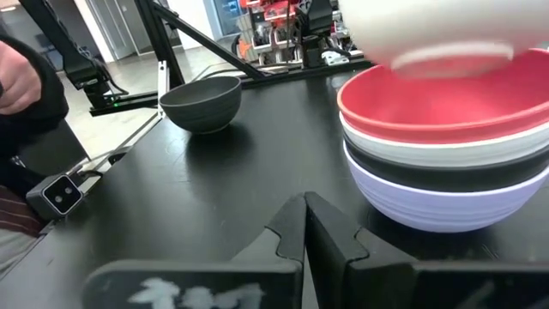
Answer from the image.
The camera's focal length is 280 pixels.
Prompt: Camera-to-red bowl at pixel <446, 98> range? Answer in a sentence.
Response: The camera is 0.248m from the red bowl at pixel <446, 98>.

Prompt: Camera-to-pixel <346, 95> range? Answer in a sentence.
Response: The camera is 0.224m from pixel <346, 95>.

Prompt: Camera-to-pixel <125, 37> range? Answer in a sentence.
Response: The camera is 4.903m from pixel <125, 37>.

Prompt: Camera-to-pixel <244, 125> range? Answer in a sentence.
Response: The camera is 0.477m from pixel <244, 125>.

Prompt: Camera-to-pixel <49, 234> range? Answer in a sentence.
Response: The camera is 0.338m from pixel <49, 234>.

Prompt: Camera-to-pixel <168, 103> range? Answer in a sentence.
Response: The camera is 0.488m from pixel <168, 103>.

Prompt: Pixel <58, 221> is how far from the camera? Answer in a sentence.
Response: Pixel <58, 221> sits about 0.357m away.

